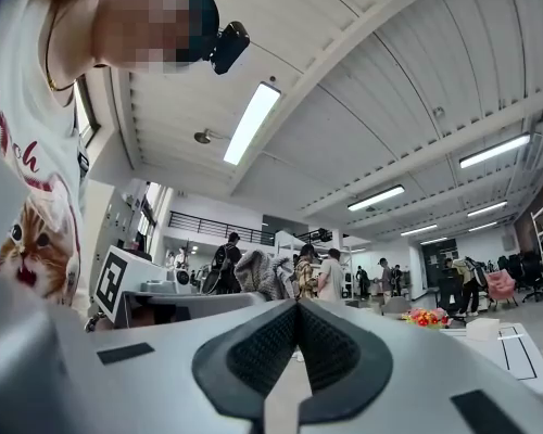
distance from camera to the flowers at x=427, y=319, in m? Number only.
0.41

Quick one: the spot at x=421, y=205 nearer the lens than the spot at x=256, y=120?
no

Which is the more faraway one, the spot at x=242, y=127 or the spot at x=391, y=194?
spot at x=391, y=194

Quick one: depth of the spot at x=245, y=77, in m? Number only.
1.43

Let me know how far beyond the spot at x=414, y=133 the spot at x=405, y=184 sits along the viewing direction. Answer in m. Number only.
1.12

